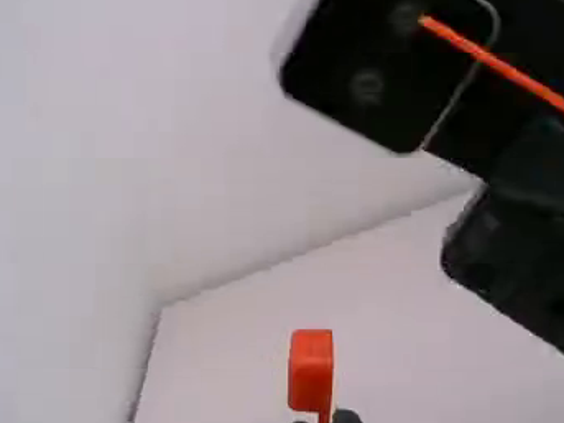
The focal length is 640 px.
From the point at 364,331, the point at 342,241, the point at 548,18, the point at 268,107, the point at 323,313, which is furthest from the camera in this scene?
the point at 342,241

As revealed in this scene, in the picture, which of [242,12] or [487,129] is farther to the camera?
[242,12]

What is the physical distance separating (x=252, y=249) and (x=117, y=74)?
328mm

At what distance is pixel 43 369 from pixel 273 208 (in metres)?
0.42

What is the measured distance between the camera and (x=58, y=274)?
2.576 ft

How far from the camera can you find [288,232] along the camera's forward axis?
100.6 centimetres

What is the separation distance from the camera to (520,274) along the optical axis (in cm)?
15.5

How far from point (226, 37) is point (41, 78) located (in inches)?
9.93

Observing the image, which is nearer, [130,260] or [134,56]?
[134,56]

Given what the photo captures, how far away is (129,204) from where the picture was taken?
3.173 feet

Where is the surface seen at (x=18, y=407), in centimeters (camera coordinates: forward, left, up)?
(61.7, 24.8, -18.5)

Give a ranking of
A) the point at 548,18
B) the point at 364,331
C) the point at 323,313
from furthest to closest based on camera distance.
the point at 323,313 → the point at 364,331 → the point at 548,18

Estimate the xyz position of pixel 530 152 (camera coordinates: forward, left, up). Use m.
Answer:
(0.141, -0.056, 0.013)

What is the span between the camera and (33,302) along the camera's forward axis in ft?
2.33

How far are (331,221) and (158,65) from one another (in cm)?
34.5

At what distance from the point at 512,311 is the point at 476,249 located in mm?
20

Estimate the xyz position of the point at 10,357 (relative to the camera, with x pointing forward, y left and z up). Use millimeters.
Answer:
(636, 263, -142)

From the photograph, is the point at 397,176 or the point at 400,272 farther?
the point at 397,176

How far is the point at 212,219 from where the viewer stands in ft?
3.25

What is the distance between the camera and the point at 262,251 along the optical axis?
101.7 cm

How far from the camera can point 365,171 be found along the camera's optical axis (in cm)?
96.8

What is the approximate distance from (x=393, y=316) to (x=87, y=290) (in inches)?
15.39

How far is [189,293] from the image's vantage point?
1.04 meters
